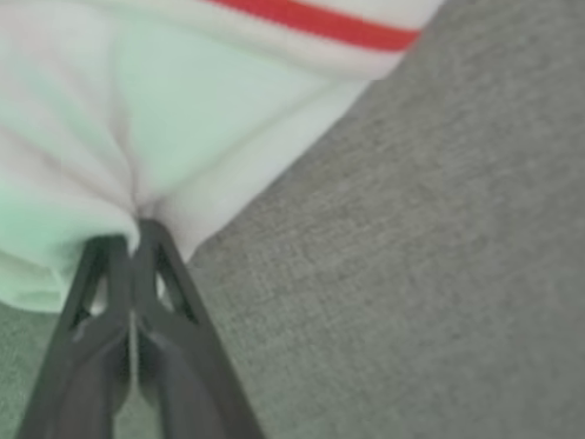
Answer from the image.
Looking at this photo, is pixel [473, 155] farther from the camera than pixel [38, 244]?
yes
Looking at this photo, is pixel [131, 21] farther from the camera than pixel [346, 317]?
no
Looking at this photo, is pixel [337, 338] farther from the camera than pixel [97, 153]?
yes
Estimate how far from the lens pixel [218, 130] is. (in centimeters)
10.2 centimeters
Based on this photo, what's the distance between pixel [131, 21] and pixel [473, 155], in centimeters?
6.8 centimeters
